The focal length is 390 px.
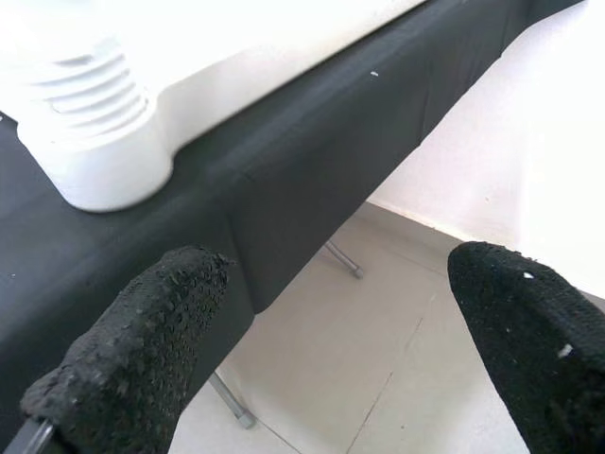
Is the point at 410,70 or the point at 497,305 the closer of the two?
the point at 497,305

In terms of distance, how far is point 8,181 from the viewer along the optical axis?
0.209 meters

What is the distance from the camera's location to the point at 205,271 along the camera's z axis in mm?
88

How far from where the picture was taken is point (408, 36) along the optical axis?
13.53 inches

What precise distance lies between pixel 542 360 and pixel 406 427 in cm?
85.2

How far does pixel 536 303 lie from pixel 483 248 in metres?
0.023

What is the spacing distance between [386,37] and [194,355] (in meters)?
0.340

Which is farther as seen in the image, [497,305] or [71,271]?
[71,271]

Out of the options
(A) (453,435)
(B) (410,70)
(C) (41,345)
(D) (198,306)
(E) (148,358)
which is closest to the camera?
(E) (148,358)

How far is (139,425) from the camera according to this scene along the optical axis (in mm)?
62

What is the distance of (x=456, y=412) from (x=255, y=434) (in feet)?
1.401

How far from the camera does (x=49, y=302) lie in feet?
0.511

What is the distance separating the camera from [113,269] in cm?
17.0

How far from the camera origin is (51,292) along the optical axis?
15.8cm

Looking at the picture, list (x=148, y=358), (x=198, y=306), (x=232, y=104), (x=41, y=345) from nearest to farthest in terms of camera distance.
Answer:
(x=148, y=358)
(x=198, y=306)
(x=41, y=345)
(x=232, y=104)

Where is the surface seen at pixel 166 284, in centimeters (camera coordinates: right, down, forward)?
(-2.6, 1.0, 7.3)

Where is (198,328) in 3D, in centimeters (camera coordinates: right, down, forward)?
(-2.3, 2.2, 8.4)

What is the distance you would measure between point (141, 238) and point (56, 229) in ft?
0.134

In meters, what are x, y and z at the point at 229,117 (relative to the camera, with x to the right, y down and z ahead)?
(-0.050, -0.073, 0.250)

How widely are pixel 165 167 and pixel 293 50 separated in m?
0.136

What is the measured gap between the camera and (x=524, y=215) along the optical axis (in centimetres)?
91.9

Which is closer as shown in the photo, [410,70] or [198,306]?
[198,306]

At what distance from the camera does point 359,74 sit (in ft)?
0.965
